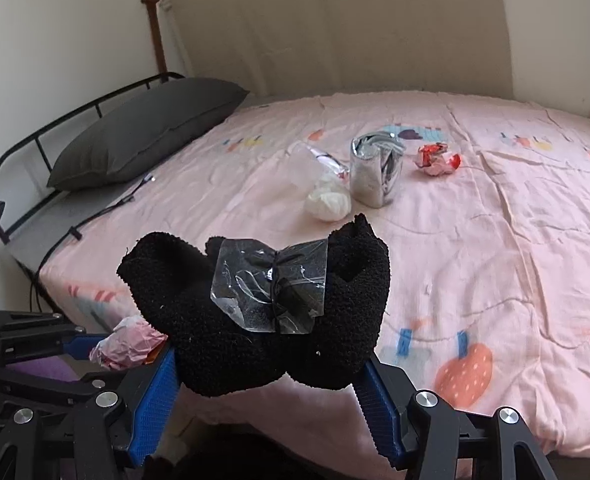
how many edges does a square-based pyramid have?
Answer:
8 edges
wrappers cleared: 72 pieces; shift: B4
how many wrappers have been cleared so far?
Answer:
72 pieces
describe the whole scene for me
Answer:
Two black gripper arms with blue pads are in front of a bed covered in a pale pink printed sheet, with a fuzzy black item between them. A dark pillow lies by a black metal rail on the left, and a few crumpled wrappers and a shiny silver item sit on the sheet. The wall behind is partly beige and partly pale.
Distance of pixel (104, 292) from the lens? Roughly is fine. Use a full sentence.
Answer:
The distance from the camera to pixel (104, 292) is 30 cm.
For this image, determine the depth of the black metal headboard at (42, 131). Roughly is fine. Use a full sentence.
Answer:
The black metal headboard at (42, 131) lies at roughly 62 cm from the camera.
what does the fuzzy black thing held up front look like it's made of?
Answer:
It looks like a soft, fleecy fabric, similar to terry cloth.
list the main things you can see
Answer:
A bed with a pink printed sheet, a dark grey pillow, a black metal rail, a fuzzy black item with clear plastic on it, crumpled wrappers, a shiny silver item, a dark cable and two gripper arms.
